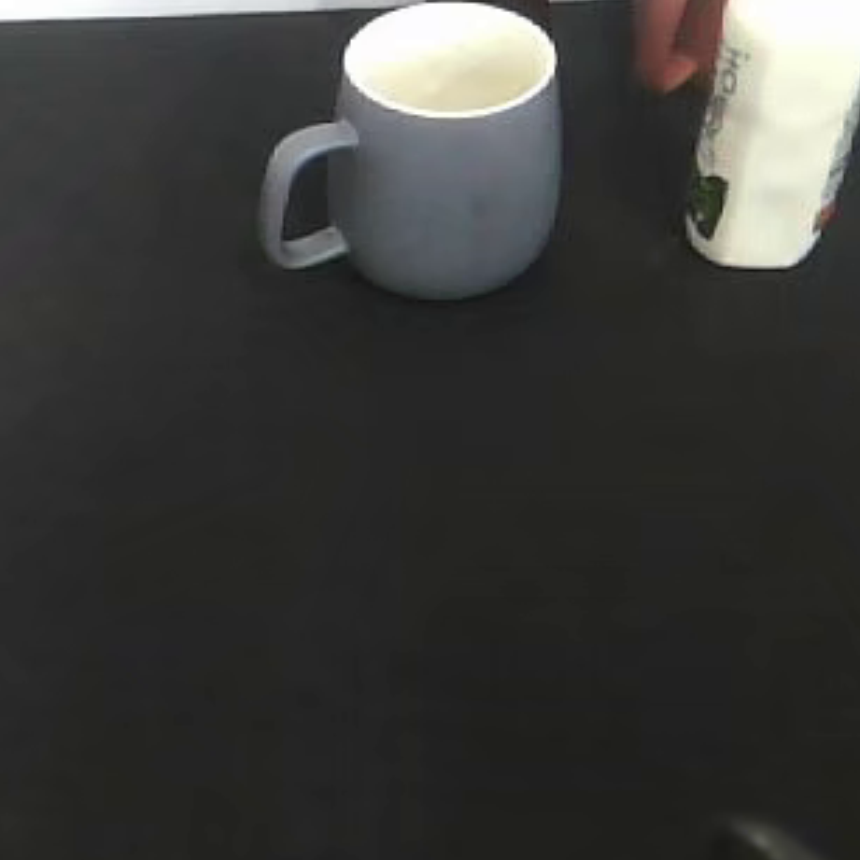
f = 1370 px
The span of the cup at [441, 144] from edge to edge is 86 mm.
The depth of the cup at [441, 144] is 478 mm.
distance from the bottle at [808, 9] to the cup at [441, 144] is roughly 130 mm
